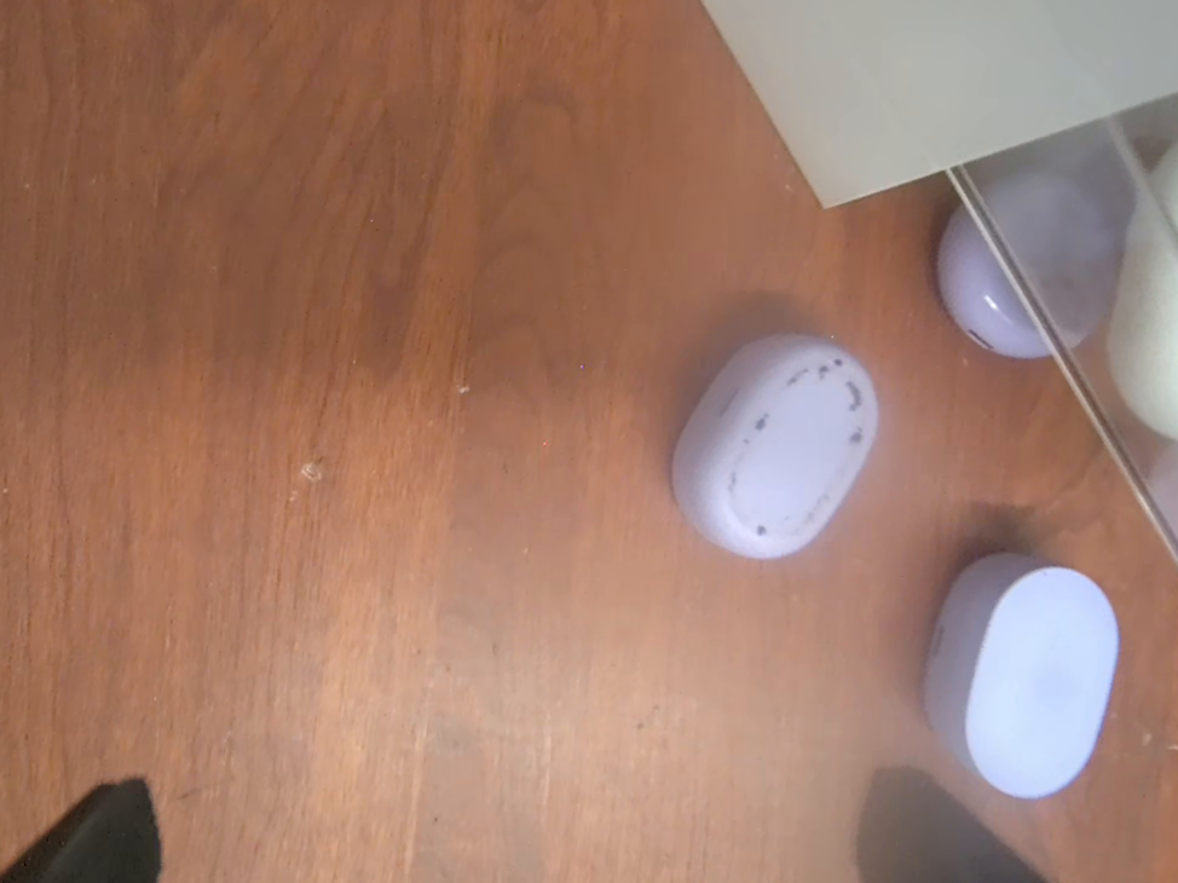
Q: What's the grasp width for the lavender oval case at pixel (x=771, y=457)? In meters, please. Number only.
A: 0.043
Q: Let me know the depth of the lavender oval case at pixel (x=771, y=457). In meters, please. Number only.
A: 0.205
